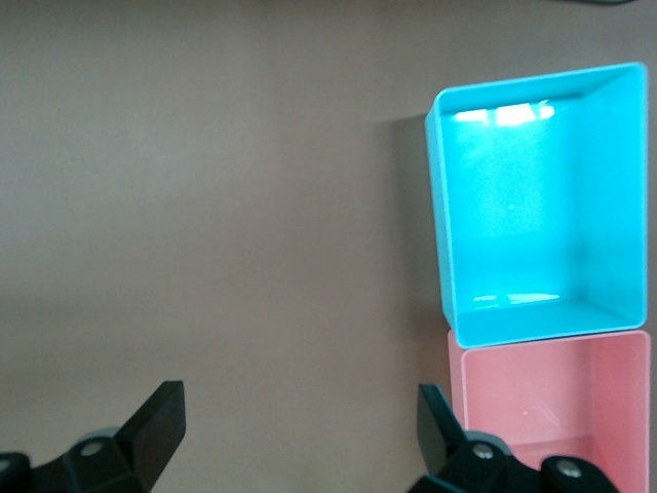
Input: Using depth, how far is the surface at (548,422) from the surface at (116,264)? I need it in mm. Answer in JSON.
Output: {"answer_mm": 731}
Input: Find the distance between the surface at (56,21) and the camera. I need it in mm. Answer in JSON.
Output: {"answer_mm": 556}
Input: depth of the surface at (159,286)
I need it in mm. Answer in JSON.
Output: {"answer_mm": 613}
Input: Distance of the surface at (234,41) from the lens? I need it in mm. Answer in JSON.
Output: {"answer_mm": 558}
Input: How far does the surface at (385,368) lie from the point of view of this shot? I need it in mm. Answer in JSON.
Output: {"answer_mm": 629}
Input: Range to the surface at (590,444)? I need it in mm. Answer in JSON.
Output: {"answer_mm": 644}
